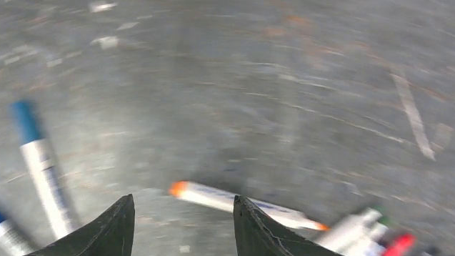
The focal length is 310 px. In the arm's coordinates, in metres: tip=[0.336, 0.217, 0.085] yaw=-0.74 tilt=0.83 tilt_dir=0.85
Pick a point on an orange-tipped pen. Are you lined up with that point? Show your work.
Orange-tipped pen: at (214, 197)
Where the gripper would land, going straight down: (187, 184)
Gap right in the image ~ 0.019 m
Gap up in the image ~ -0.009 m
Image right, in the arm's axes = (cos(yaw), sin(yaw)) = (cos(-0.74), sin(-0.74)) = (0.738, -0.674)
Image up, in the arm's axes = (-sin(yaw), cos(yaw)) = (0.674, 0.738)
Move = gap right * image right + gap up * image up = 0.019 * (0.738, -0.674) + (-0.009) * (0.674, 0.738) = (0.008, -0.019) m
Goal = tip + move = (0.336, 0.217) + (0.008, -0.019) = (0.344, 0.198) m
Length of the move = sqrt(0.008**2 + (-0.019)**2) = 0.021 m
Lined up (within 0.02 m)? 0.021 >= 0.02, so no
